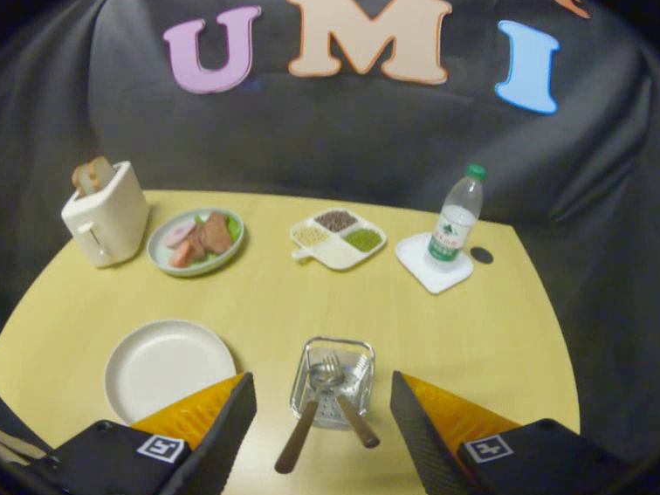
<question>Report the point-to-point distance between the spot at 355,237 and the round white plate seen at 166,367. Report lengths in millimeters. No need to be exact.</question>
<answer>Approx. 429 millimetres</answer>
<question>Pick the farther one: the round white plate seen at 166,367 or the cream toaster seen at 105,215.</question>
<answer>The cream toaster</answer>
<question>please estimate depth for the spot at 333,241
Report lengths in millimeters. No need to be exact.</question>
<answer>Approx. 550 millimetres</answer>
